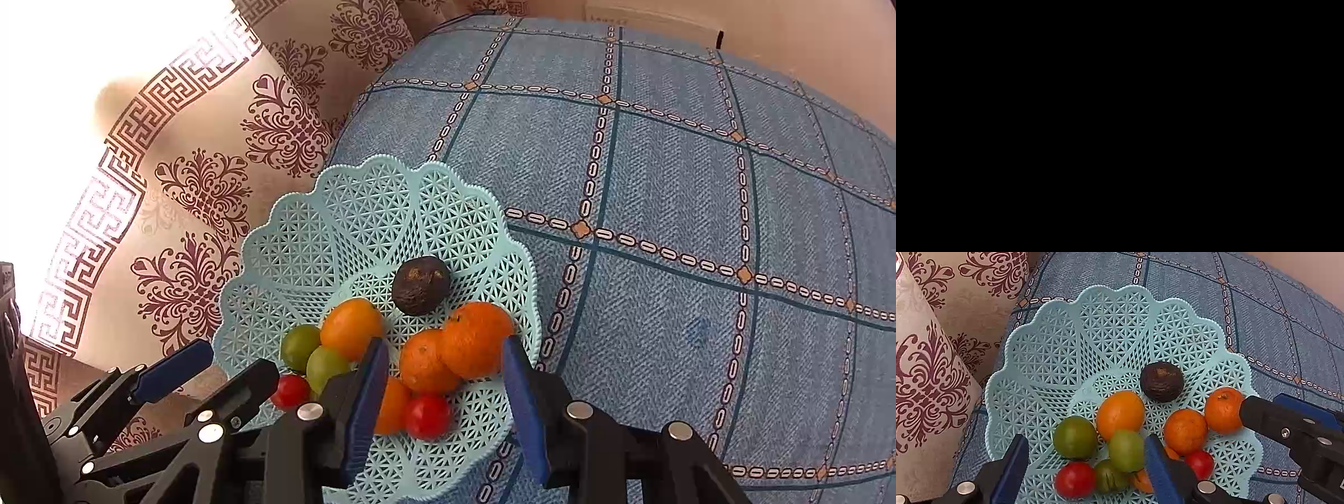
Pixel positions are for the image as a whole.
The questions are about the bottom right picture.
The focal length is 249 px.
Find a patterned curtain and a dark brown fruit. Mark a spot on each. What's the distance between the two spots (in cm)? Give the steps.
Patterned curtain: at (917, 387), depth ≈ 16.1 cm
Dark brown fruit: at (1162, 381), depth ≈ 20.6 cm
Difference across the image ≈ 19.5 cm
Depth difference = 20.6 - 16.1 = 4.5 cm
Distance = √(difference across the image² + depth difference²) = √(19.5² + 4.5²) = 20.0 cm
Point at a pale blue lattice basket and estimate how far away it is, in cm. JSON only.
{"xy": [1047, 339], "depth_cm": 20.7}
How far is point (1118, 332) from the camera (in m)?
0.23
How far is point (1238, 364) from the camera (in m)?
0.19
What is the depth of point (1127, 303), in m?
0.22
